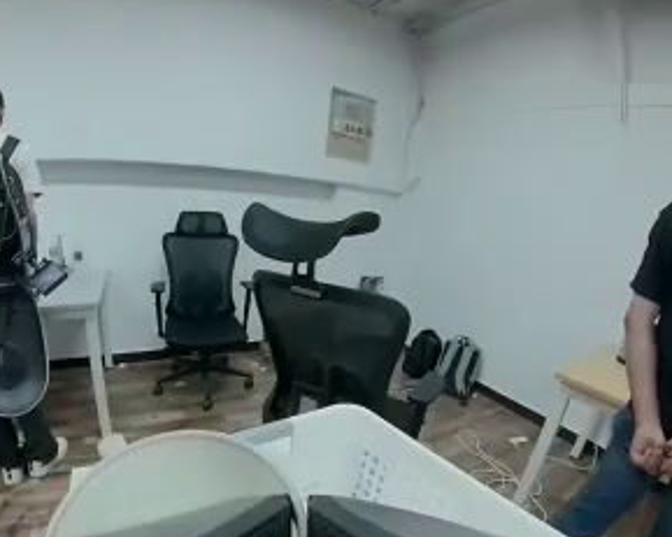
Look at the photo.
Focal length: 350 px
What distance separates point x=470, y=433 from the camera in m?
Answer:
2.03 meters or so.
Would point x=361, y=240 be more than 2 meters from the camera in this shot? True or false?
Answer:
True
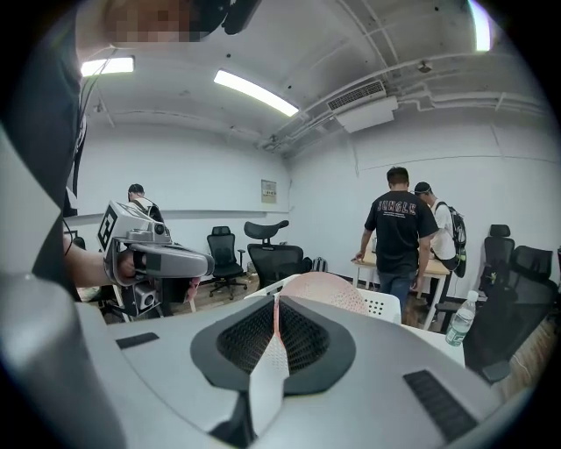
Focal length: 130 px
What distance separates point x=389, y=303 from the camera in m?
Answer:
0.28 meters or so.
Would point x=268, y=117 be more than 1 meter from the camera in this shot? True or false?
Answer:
True
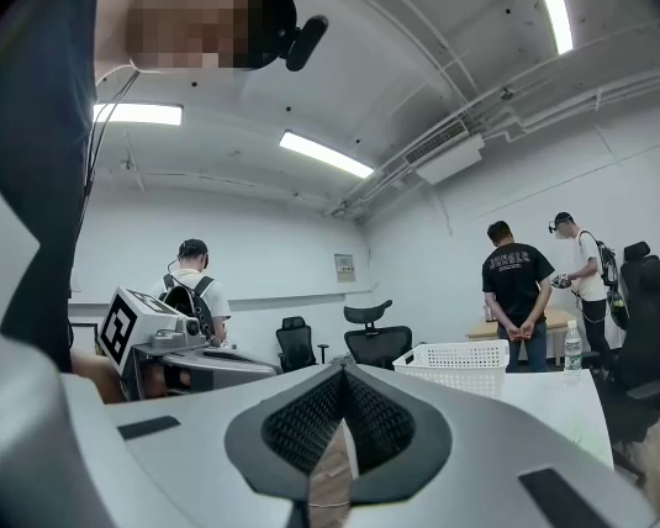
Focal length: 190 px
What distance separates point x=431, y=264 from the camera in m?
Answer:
2.85 meters or so.
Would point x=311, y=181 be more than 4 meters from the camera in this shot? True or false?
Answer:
False
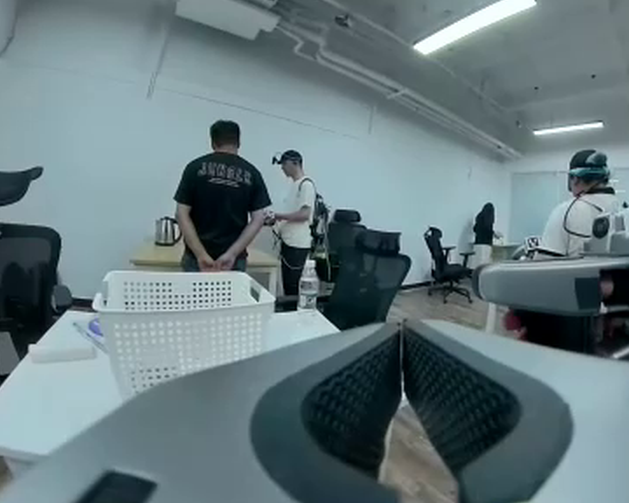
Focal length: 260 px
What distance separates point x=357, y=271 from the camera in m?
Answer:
1.79 meters or so.
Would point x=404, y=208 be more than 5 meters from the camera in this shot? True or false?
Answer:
False
